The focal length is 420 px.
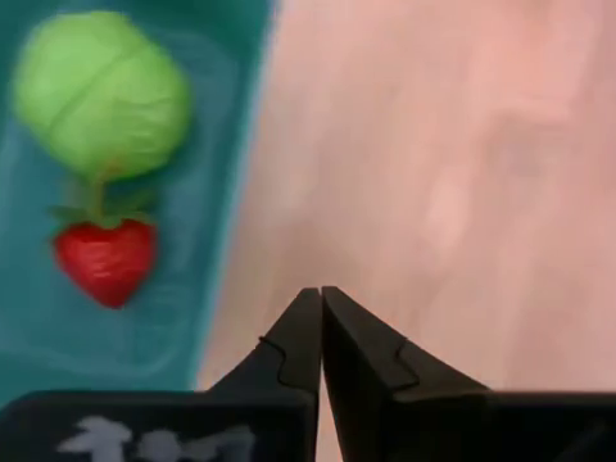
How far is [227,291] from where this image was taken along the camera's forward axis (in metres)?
0.155

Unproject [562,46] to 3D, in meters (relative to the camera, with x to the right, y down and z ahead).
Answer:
(0.105, -0.077, 0.180)

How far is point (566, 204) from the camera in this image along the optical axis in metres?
0.176

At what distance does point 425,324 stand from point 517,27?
0.420ft

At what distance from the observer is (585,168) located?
0.178 m

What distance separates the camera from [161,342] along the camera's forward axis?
150 millimetres

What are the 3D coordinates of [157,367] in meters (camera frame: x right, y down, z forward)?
(-0.056, 0.051, 0.149)

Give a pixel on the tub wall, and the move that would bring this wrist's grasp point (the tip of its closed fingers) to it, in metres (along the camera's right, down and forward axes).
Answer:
(238,153), offset (-0.029, -0.049, 0.048)

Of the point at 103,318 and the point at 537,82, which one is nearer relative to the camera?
the point at 103,318

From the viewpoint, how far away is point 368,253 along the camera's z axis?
6.44 inches

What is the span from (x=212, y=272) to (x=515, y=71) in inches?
5.80

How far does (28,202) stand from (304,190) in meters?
0.103

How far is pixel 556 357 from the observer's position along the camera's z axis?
171 millimetres

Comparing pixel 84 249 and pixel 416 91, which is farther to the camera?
pixel 416 91

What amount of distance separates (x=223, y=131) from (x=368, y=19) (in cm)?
7.5

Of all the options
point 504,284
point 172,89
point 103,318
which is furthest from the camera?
point 504,284

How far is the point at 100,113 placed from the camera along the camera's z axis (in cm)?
11.7

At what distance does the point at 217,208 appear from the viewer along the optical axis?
0.511 feet
